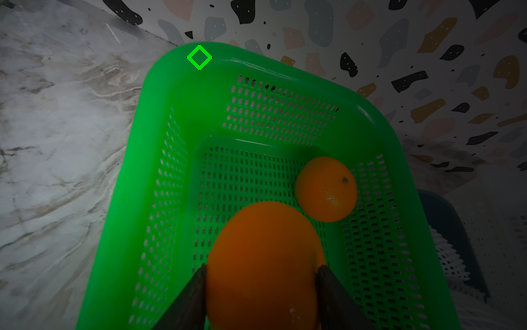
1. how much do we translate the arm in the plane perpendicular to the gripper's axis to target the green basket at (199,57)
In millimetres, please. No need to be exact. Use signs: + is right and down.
(-49, -98)
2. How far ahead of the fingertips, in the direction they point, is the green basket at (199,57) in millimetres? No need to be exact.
110
